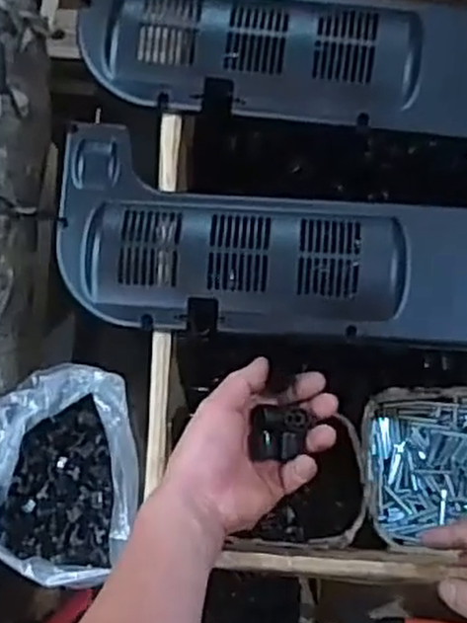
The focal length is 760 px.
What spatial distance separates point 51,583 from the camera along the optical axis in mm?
594

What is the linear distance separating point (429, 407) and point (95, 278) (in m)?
0.345

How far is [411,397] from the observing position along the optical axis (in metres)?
0.680

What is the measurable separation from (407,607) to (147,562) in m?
0.398

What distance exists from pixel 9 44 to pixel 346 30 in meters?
0.274

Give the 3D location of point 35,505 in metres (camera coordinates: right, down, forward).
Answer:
(-0.169, 0.166, 0.629)

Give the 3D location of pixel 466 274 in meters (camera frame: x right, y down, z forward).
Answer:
(0.205, -0.029, 0.680)

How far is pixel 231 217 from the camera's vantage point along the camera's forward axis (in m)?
0.612

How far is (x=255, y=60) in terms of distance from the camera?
63.4 cm

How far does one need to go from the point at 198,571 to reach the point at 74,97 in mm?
631

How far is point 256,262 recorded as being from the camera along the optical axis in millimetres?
602

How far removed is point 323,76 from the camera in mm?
630

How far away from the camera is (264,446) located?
0.604m

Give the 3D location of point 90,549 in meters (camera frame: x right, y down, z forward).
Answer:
(-0.119, 0.197, 0.605)

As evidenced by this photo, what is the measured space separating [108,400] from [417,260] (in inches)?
12.05

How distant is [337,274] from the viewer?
59.5cm

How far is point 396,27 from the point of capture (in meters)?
0.635

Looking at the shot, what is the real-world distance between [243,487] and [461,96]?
1.187 ft
